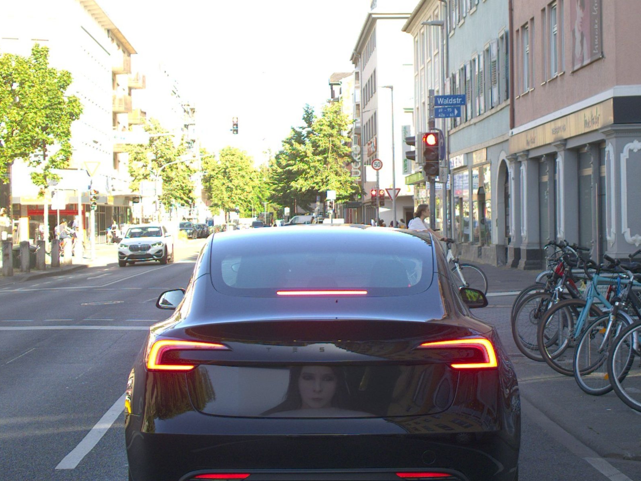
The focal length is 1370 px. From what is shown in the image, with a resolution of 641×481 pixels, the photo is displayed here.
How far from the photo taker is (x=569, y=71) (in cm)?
3416

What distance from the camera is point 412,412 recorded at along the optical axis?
5742 mm

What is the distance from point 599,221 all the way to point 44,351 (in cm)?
1941

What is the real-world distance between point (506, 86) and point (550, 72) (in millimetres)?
6805

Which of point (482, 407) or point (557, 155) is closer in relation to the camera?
point (482, 407)

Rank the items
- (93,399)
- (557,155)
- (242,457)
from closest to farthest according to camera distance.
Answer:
(242,457) < (93,399) < (557,155)

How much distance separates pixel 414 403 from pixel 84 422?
4.95 metres

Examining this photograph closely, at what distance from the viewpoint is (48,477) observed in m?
8.05

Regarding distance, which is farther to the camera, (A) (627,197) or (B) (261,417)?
(A) (627,197)

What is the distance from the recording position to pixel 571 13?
108 ft

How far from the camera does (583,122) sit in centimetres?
3117

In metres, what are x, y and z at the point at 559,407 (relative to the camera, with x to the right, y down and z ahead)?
(1.88, 1.30, 10.80)

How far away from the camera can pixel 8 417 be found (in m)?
10.5

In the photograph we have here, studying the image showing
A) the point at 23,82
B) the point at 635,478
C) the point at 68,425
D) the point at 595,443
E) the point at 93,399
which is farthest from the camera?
the point at 23,82

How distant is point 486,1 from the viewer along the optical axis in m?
47.9

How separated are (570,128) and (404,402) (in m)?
27.8

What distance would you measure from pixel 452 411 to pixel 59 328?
1378 centimetres

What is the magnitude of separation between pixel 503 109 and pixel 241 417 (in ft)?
127

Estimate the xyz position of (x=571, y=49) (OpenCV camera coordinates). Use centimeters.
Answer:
(601, -456, 3290)

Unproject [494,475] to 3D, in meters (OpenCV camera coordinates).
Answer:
(0.72, 0.97, 5.71)

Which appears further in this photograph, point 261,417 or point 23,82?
point 23,82

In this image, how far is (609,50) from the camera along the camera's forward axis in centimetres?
2878

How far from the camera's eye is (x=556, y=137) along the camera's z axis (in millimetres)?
34436
